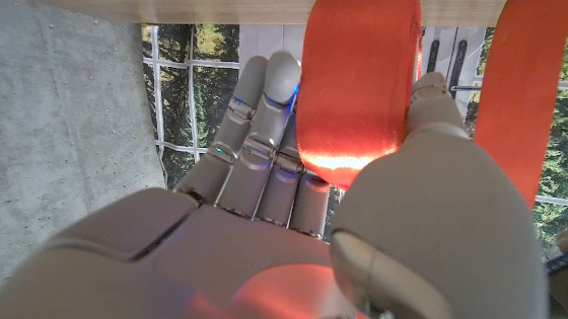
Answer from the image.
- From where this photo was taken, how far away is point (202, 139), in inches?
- Roughly 24 in.
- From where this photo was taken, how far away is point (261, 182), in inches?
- Roughly 4 in.
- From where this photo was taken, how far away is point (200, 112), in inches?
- Roughly 24 in.
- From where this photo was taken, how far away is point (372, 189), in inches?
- Roughly 2 in.
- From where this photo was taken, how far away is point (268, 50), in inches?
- Roughly 20 in.
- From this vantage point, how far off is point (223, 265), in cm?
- Roughly 6 cm.
